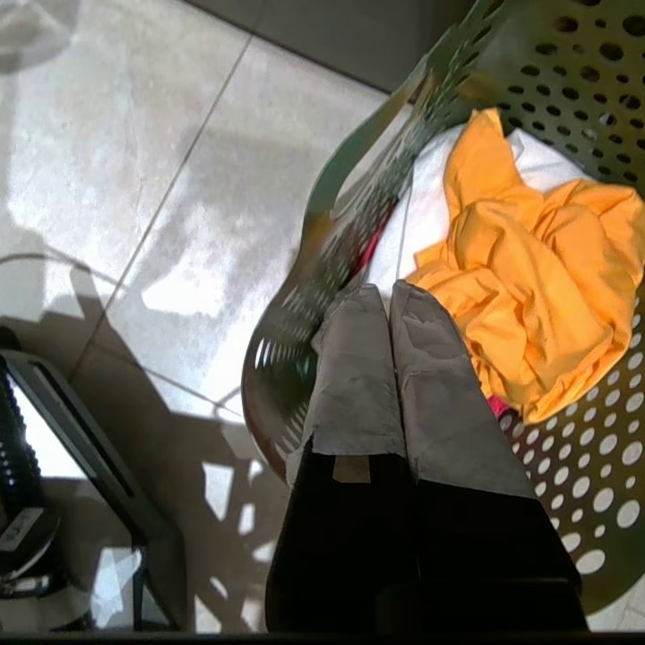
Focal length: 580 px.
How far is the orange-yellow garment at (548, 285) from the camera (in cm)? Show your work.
True size ≈ 17.5 cm
Opposite edges: (449, 229), (631, 333)
Apparent size = √((631 − 449)² + (333 − 229)²) = 210 px
Distance from the camera = focal length × true size / apparent size = 580 × 17.5 / 210 = 48.3 cm
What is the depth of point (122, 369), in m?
0.615
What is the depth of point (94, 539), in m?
0.384
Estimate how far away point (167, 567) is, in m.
0.480
